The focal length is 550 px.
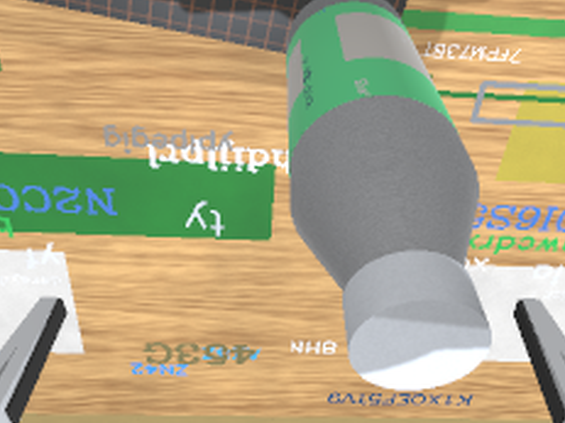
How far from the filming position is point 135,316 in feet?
1.148

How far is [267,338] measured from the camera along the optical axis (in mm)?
365

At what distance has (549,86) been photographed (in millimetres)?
245

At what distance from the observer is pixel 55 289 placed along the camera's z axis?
0.333 metres

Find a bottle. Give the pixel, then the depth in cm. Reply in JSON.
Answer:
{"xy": [382, 191], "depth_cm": 13.0}

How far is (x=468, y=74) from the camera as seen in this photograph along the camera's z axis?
0.790ft

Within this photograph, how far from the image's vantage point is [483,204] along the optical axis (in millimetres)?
293

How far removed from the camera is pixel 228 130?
26.1cm

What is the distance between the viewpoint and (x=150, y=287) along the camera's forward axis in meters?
0.333
